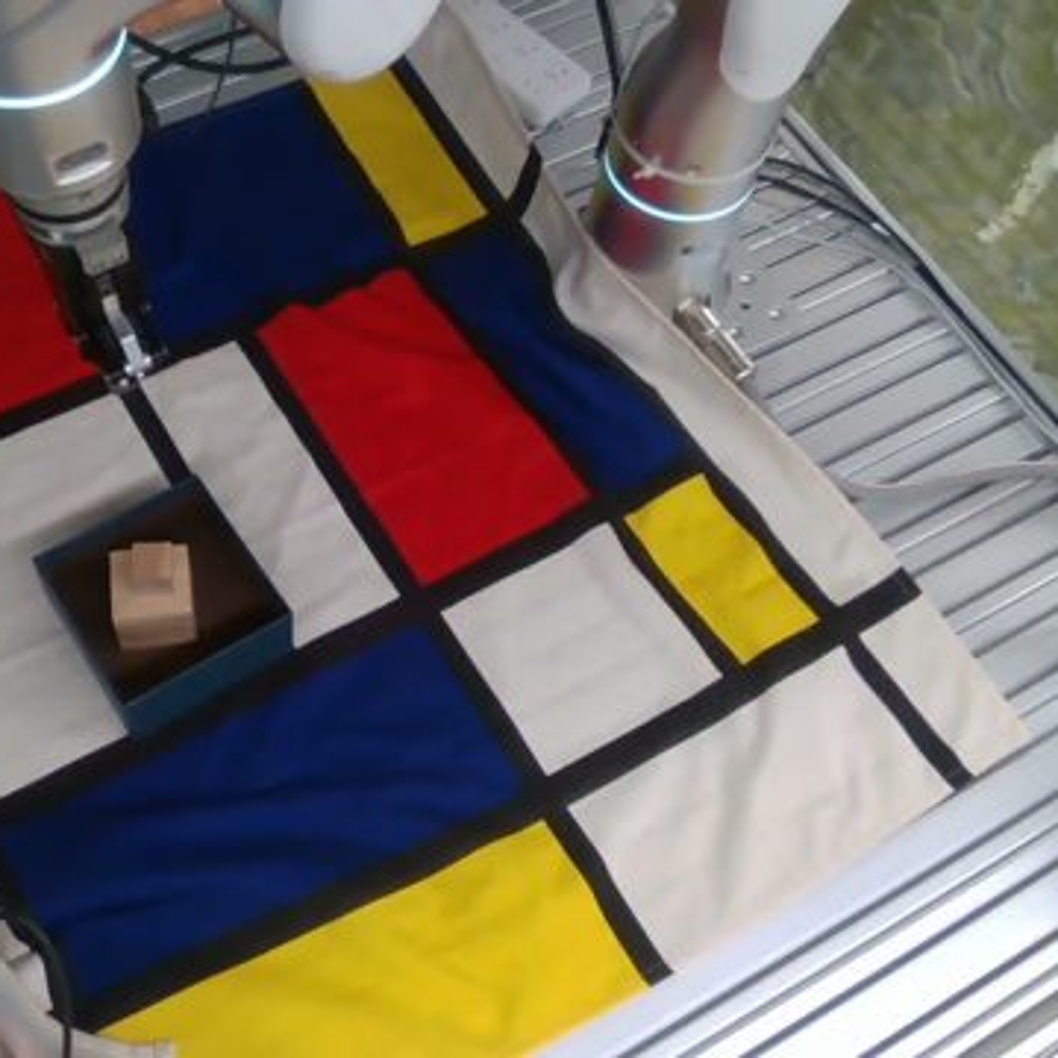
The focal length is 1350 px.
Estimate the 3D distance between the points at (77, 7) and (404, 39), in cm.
15.4
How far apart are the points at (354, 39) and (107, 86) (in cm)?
14.3
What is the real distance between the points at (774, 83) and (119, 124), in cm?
50.7
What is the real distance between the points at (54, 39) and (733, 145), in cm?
57.3
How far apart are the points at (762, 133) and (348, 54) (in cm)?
50.9
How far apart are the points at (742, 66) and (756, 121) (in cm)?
7.1
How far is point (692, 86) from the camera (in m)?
0.975
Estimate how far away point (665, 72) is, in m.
0.988
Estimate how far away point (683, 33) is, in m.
0.955
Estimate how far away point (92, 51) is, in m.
0.661
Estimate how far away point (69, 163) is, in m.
0.708
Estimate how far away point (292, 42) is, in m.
0.617
